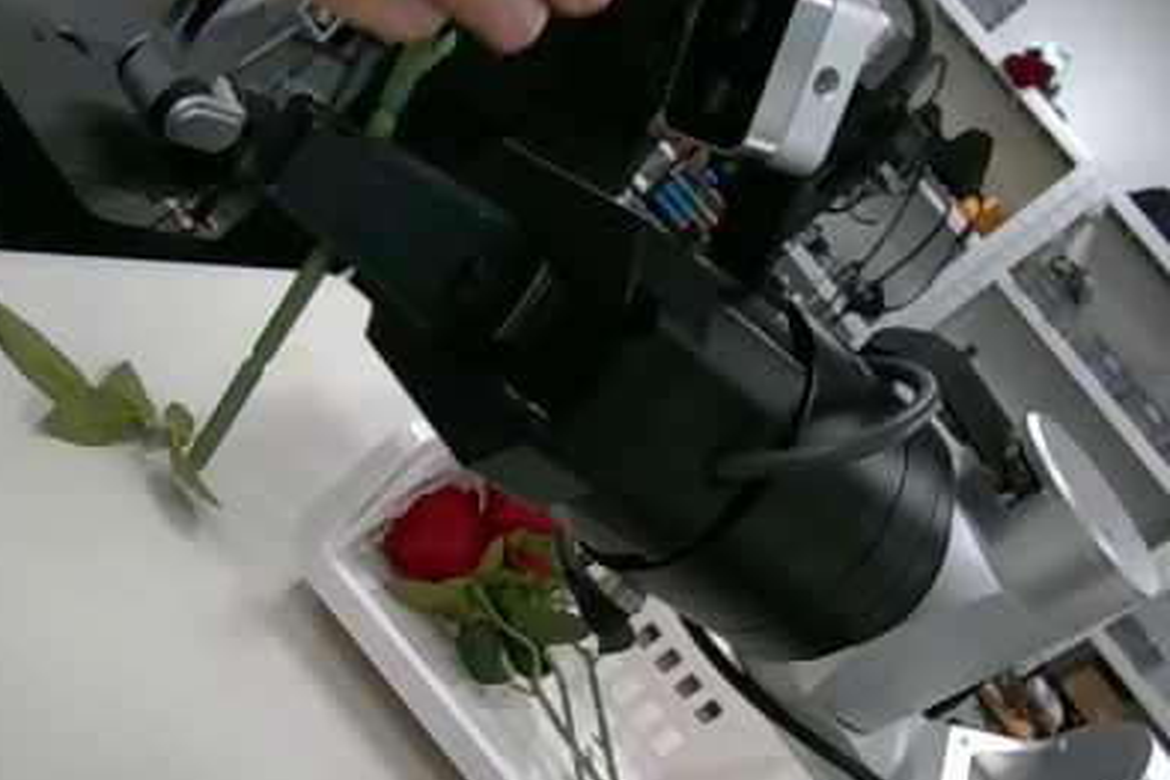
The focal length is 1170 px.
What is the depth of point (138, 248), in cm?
215.6
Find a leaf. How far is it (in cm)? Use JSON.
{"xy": [40, 364], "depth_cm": 64.3}
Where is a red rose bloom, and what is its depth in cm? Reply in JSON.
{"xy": [442, 528], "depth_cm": 76.7}
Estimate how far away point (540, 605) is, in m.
0.78
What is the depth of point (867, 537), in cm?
30.0
